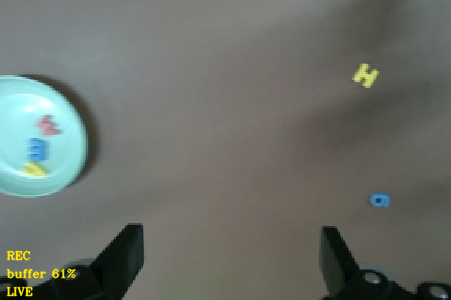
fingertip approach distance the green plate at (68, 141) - 33.3 cm
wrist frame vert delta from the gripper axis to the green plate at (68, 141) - up: 1.0 cm
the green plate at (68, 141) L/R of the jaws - left
